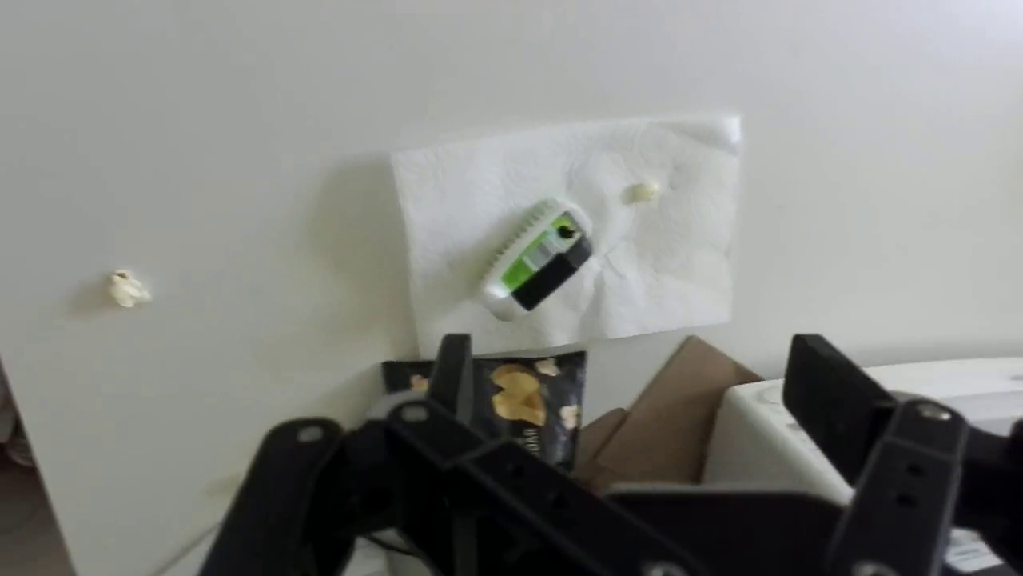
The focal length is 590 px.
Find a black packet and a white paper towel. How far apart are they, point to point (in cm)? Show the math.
Black packet: at (527, 389), depth ≈ 48.7 cm
White paper towel: at (651, 285), depth ≈ 49.0 cm
Difference across the image ≈ 13.5 cm
Depth difference = 49.0 − 48.7 = 0.3 cm
Distance = √(difference across the image² + depth difference²) = √(13.5² + 0.3²) = 13.5 cm
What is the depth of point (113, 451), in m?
0.46
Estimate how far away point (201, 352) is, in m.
0.44
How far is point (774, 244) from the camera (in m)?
0.52
